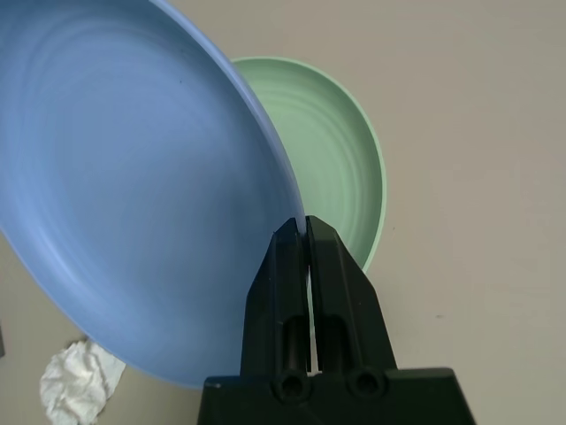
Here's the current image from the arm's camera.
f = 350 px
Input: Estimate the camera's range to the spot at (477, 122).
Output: 20.6 centimeters
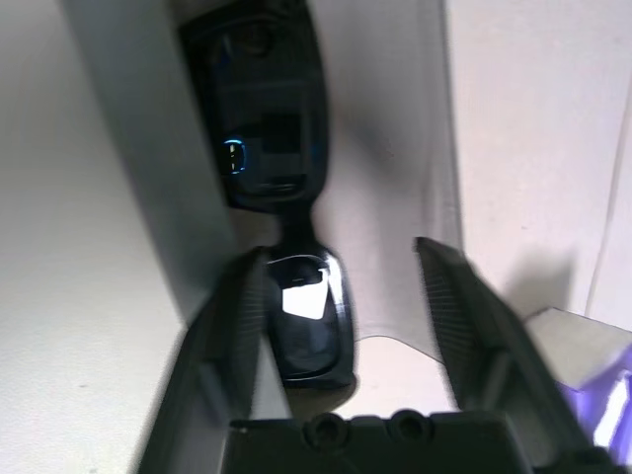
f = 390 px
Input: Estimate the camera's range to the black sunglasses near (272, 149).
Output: 12.5 centimeters
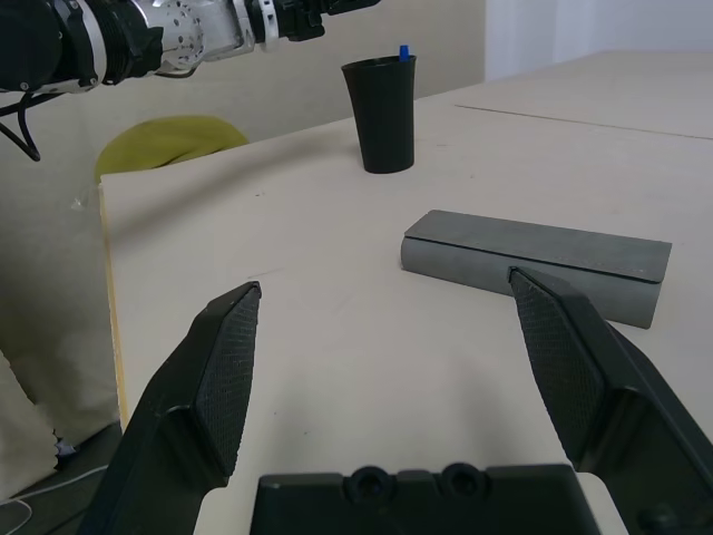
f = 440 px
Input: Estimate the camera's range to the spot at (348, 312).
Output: 29.0 centimeters
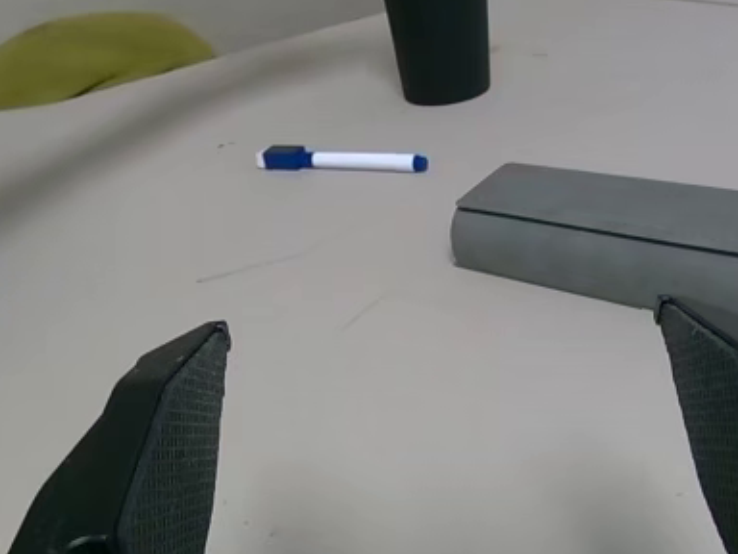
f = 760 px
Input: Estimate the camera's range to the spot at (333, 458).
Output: 23.9 centimeters
